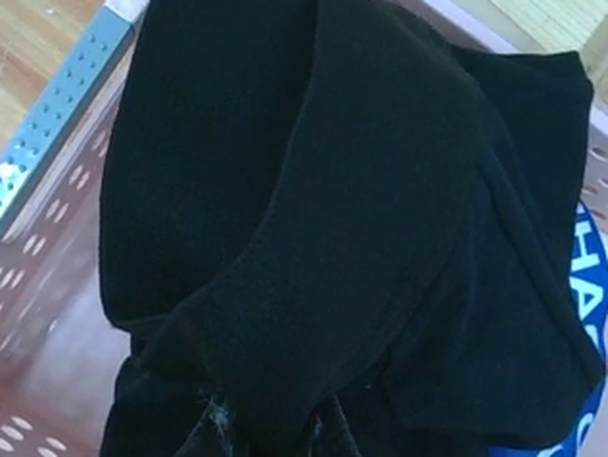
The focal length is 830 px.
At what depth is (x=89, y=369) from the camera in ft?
1.083

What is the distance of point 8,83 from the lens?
1.098 feet

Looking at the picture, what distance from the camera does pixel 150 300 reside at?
13.0 centimetres

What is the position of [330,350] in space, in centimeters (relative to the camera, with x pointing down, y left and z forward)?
(1.8, -0.4, 11.8)

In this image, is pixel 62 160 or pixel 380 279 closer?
pixel 380 279

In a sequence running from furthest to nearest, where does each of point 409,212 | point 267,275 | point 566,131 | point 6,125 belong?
1. point 6,125
2. point 566,131
3. point 409,212
4. point 267,275

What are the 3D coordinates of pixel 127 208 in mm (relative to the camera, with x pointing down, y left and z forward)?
(-3, 27, 130)

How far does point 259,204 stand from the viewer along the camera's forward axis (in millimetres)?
130

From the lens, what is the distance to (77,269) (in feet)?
1.087

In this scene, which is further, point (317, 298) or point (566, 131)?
point (566, 131)

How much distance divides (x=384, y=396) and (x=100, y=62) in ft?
0.496

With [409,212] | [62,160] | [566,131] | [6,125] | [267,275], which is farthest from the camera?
[6,125]

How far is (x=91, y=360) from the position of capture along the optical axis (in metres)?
0.330

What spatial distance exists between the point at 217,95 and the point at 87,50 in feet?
0.439

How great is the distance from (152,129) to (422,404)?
0.077 meters

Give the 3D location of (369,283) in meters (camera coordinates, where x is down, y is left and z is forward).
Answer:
(0.009, -0.010, 0.126)

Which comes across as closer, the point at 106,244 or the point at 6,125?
the point at 106,244

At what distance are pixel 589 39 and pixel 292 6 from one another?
25.6cm

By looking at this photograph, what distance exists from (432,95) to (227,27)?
3.7 centimetres

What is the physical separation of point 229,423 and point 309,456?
1.9cm

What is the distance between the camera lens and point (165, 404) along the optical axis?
133mm

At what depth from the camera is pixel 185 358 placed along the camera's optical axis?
0.120 meters

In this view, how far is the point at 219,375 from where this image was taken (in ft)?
0.359
